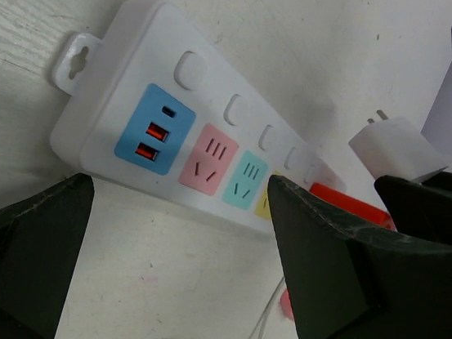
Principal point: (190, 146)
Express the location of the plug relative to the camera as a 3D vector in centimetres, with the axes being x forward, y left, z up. (25.9, -16.1, 0.0)
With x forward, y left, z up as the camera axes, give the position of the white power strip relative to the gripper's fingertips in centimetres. (-1.0, 0.7, 2.9)
